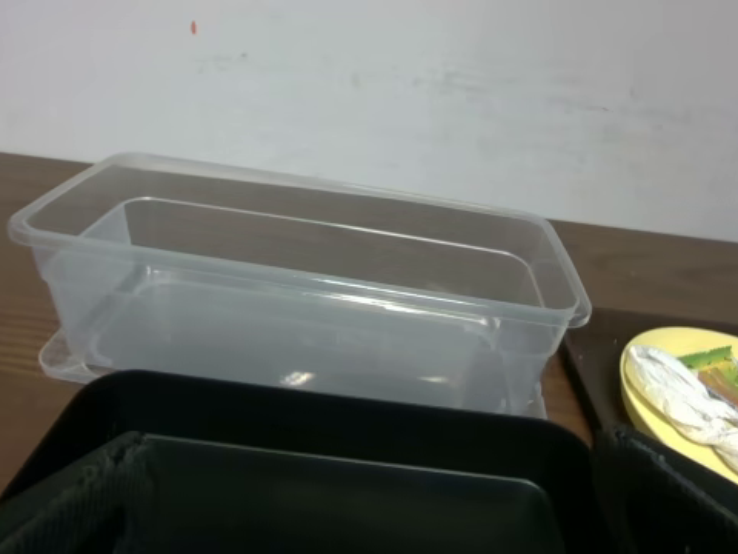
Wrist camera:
Estimate the camera's range to the surface at <328, 502>. [cm] Write numbers in words. Twenty-six centimetres
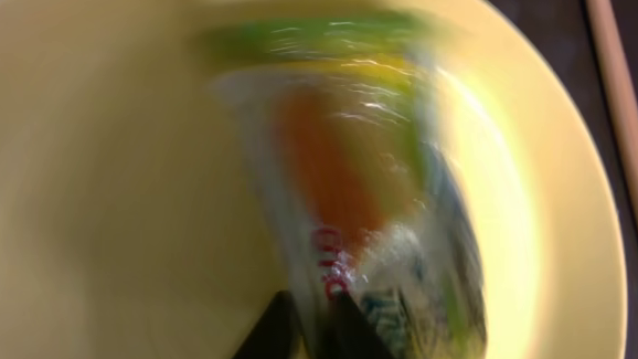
Estimate the camera's range to the surface at <255, 118>. [cm] Write numbers in words. Ten centimetres
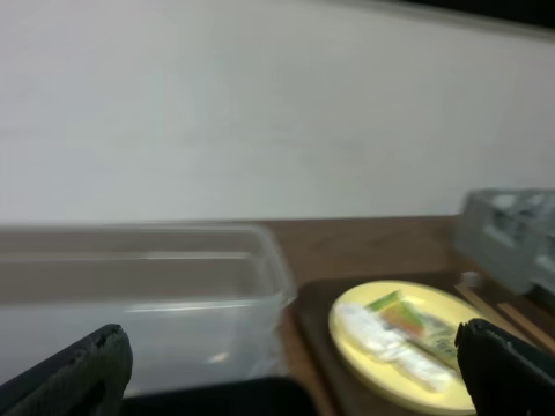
Estimate the camera's range to the surface at <184, 338>. [cm] Write numbers in words. Twenty-seven centimetres
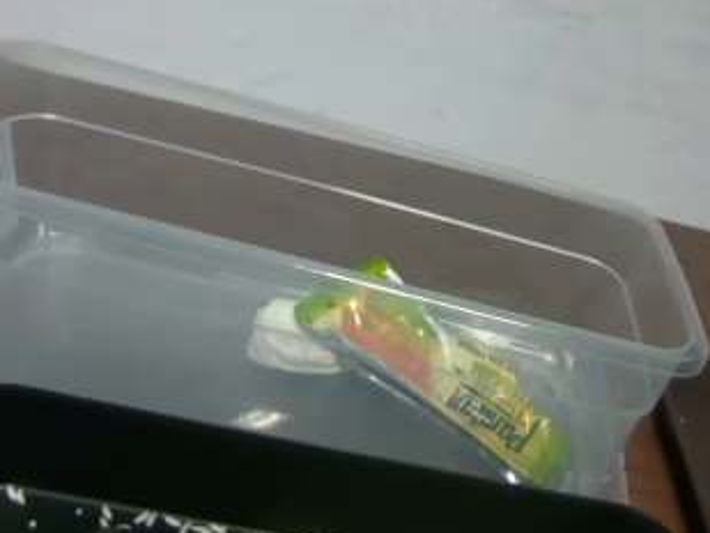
Estimate the camera's range to the surface at <561, 76>. [cm] Write numbers in words. Fifty-six centimetres
